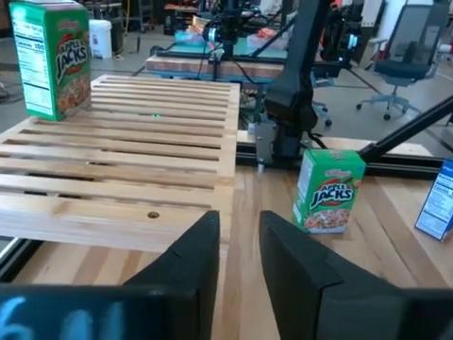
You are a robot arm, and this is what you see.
1. Determine whether the green cereal box located at (331,173) is wider than 36 mm.
Yep
2. depth of the green cereal box located at (331,173)
No need to be exact. Use a full sentence.
The camera depth at the green cereal box located at (331,173) is 412 mm.
